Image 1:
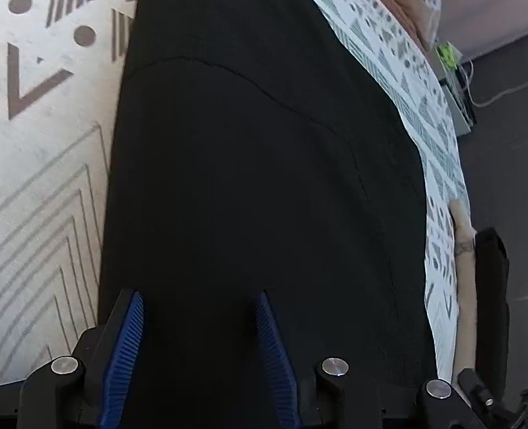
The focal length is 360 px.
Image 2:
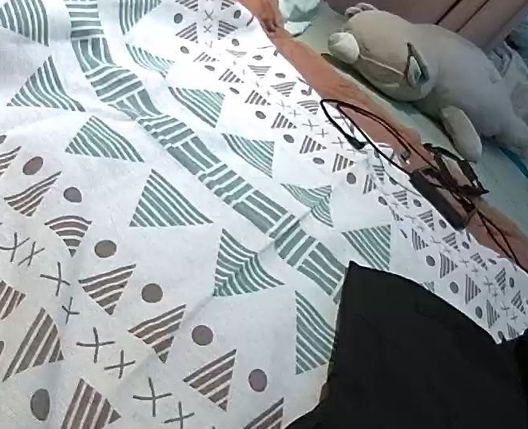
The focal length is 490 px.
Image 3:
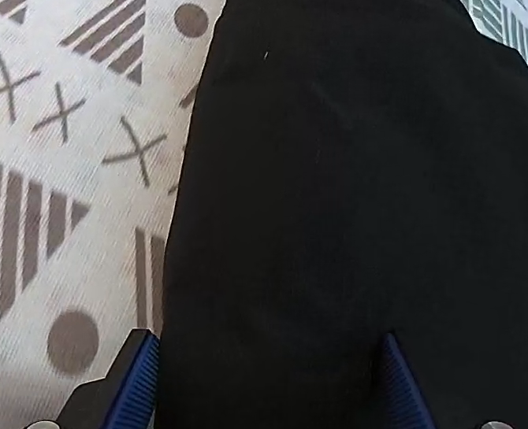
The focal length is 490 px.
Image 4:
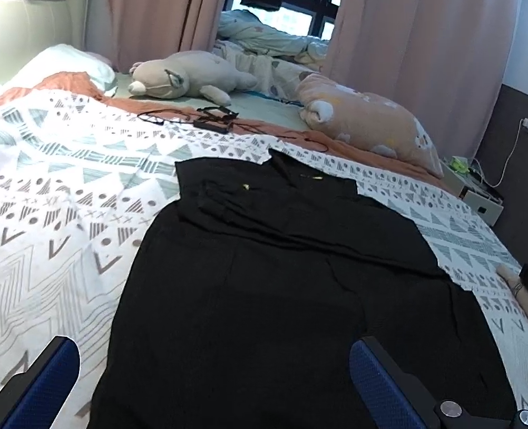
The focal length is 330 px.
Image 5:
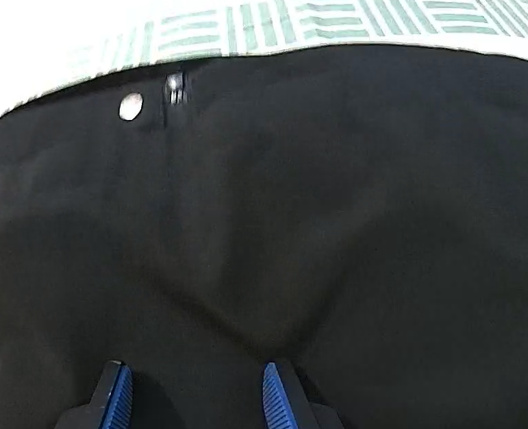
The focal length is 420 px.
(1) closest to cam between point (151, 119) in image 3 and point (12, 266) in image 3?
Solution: Should be point (12, 266) in image 3.
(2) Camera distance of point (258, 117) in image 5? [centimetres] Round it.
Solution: Approximately 16 cm.
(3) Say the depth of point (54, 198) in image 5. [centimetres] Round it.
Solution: Estimated at 13 cm.
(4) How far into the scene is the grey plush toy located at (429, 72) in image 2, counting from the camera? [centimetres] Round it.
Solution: 95 cm.
